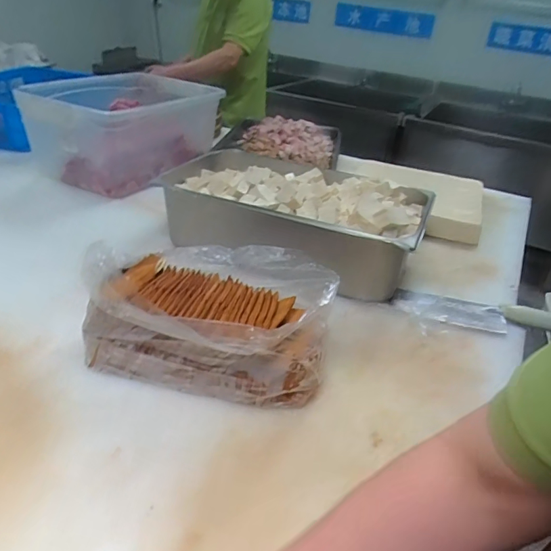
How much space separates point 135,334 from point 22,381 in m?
0.17

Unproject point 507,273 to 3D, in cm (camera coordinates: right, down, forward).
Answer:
(49.2, -0.4, 99.1)

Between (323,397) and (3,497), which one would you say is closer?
(3,497)

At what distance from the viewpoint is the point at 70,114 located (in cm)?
104.0

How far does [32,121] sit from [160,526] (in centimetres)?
102.5

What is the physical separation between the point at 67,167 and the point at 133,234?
0.32 meters

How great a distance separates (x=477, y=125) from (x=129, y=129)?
1858 mm

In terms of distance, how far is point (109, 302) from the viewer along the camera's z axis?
595 mm

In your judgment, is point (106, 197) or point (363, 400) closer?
point (363, 400)

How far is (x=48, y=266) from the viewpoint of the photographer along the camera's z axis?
0.94 meters

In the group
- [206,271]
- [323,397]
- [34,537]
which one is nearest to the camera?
[34,537]

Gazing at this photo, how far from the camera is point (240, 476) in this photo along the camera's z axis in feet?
1.73

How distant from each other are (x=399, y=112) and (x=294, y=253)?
76.72 inches

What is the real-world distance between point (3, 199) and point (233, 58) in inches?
36.40

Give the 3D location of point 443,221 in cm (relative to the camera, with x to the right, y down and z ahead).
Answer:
(38.9, -12.6, 108.2)

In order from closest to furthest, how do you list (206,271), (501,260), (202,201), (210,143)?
(206,271) → (202,201) → (501,260) → (210,143)

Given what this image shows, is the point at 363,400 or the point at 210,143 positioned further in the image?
the point at 210,143

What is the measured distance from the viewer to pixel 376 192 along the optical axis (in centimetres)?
91.7

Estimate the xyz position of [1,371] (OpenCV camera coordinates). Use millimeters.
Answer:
(-372, 131, 634)

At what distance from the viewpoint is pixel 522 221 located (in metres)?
1.22

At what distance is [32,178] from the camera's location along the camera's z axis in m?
1.20

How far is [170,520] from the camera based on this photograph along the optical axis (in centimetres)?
48.3

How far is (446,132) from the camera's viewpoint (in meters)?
2.22
